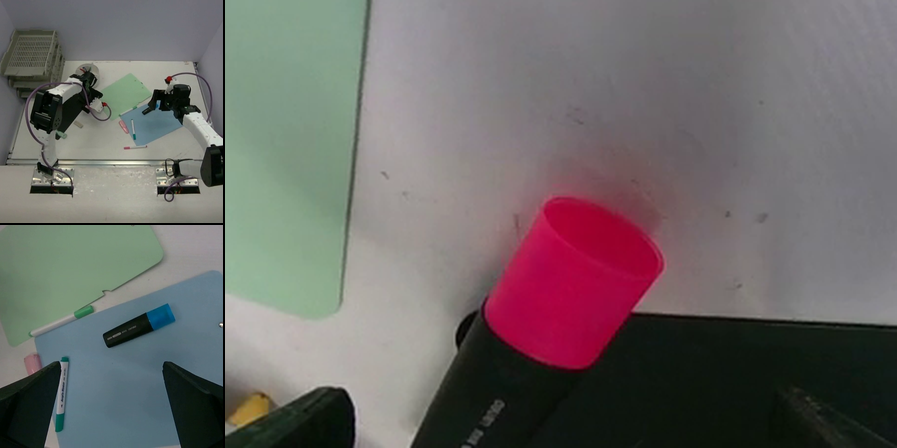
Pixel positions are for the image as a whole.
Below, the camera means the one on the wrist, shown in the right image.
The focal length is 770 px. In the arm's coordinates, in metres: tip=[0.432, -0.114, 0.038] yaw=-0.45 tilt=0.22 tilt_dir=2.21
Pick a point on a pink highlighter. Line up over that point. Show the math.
Pink highlighter: pixel (535, 343)
Spot straight below the gripper: (575, 350)
Error right in the picture ~ -0.008 m
Error up in the picture ~ 0.001 m
Picture right, in the arm's axes = (cos(yaw), sin(yaw)) = (cos(-0.45), sin(-0.45)) = (0.900, -0.435)
Picture up, in the arm's axes = (-sin(yaw), cos(yaw)) = (0.435, 0.900)
Move = error right * picture right + error up * picture up = -0.008 * (0.900, -0.435) + 0.001 * (0.435, 0.900) = (-0.007, 0.004) m
Goal = tip + move = (0.432, -0.114) + (-0.007, 0.004) = (0.425, -0.110) m
Distance to move = sqrt((-0.007)**2 + 0.004**2) = 0.008 m
Lined up already (within 0.02 m)? 0.008 < 0.02, so yes
